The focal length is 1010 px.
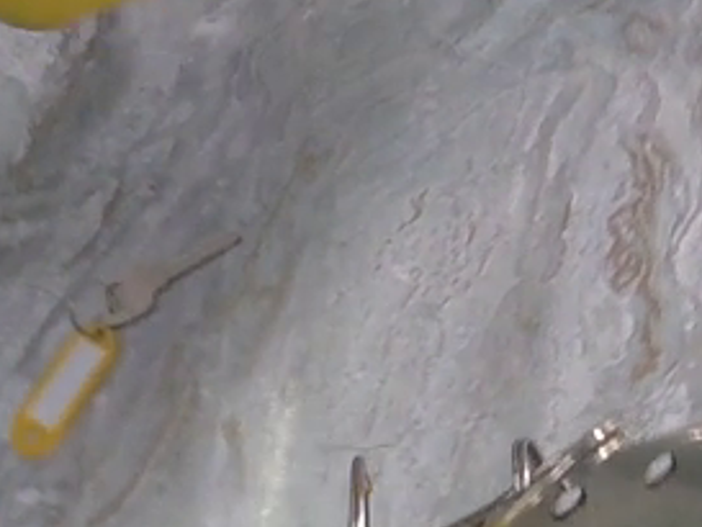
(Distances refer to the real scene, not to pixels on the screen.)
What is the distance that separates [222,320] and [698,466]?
0.21m

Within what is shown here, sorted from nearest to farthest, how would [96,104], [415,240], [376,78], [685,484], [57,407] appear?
[685,484]
[415,240]
[57,407]
[376,78]
[96,104]

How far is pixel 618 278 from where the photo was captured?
26.8cm

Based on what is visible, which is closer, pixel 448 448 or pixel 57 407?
pixel 448 448

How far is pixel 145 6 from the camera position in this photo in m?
0.43

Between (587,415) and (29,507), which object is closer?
(587,415)

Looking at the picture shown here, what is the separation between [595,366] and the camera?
257 mm

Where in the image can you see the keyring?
[358,525]

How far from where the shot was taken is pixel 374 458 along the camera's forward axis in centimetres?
26.7

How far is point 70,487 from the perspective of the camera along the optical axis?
304mm

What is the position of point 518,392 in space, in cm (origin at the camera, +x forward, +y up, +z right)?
(26.1, -3.3, 4.3)

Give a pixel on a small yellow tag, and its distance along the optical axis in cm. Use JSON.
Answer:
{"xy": [63, 394], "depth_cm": 32.5}

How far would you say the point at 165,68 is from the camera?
1.322ft

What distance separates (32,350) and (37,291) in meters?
0.03

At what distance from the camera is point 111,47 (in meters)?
0.43

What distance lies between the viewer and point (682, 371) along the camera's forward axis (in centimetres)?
24.6

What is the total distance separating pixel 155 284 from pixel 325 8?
12.6 centimetres

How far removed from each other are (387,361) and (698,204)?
9.4 cm

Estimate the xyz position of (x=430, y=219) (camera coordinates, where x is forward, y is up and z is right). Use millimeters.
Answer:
(305, 13, 24)
